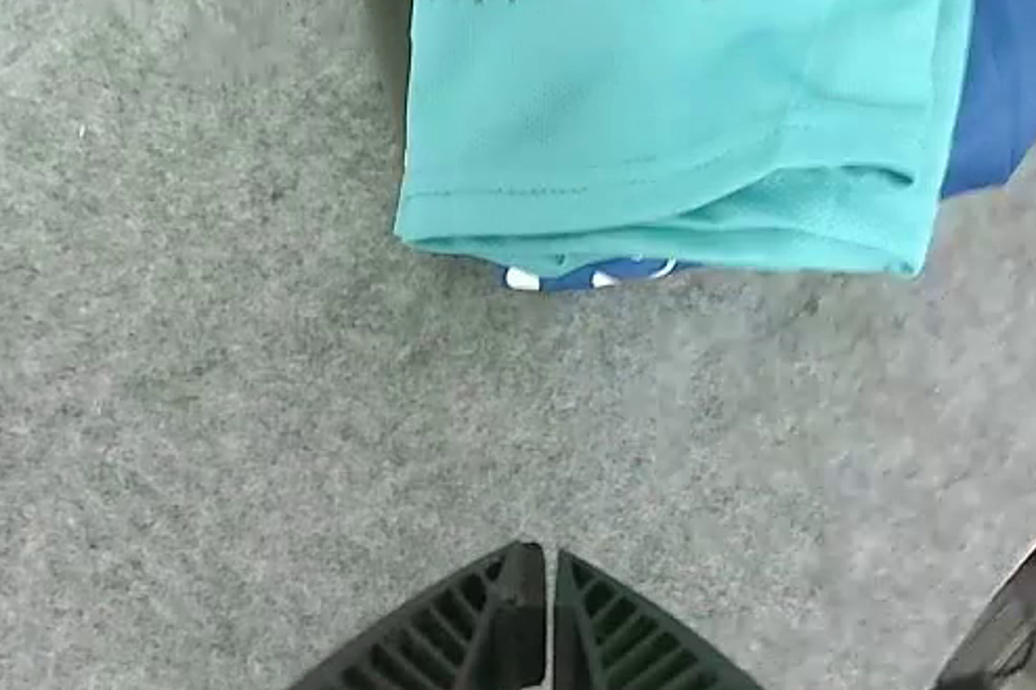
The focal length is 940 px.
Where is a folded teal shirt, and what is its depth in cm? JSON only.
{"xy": [693, 103], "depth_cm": 22.9}
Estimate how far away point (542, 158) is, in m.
0.23
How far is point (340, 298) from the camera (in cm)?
27.7
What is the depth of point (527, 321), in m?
0.28
